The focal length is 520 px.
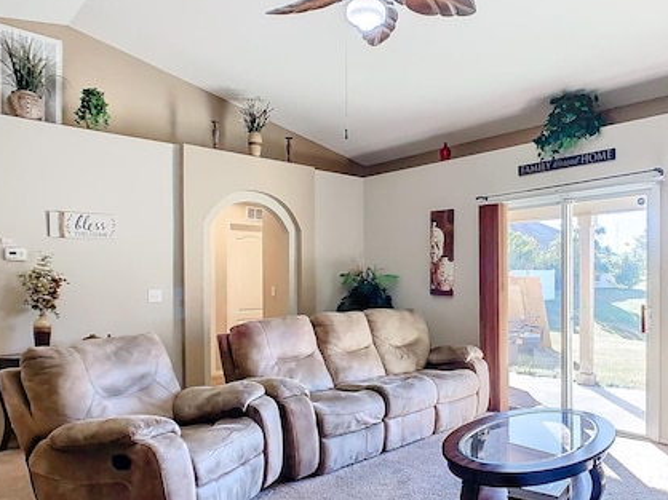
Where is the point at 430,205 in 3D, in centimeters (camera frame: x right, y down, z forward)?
(108, -49, 572)

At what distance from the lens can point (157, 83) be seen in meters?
5.51

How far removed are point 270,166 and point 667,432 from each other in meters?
4.49

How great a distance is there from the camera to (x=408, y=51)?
14.2 ft

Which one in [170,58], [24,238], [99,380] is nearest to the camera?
[99,380]

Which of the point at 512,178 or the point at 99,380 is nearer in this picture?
the point at 99,380

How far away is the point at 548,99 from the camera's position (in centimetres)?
469

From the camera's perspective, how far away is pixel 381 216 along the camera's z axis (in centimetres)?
631

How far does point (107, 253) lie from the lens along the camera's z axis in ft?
15.8

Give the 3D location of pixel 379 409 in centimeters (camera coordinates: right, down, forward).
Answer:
(34, 116, 371)

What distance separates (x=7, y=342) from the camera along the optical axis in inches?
171

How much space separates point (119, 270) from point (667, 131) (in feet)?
15.4

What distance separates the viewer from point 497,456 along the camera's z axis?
243 centimetres

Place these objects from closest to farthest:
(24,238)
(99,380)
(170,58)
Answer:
(99,380) → (24,238) → (170,58)

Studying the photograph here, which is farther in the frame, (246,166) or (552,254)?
(246,166)

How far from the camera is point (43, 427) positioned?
270 cm

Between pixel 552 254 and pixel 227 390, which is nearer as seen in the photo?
pixel 227 390

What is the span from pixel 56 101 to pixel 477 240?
158 inches

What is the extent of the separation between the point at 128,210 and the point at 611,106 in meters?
4.38

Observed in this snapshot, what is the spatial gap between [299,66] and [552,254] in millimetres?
2878

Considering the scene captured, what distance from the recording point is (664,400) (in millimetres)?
3766

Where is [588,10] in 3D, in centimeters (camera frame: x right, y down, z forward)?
(171, -160, 345)

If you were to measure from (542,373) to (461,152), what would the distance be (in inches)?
99.4
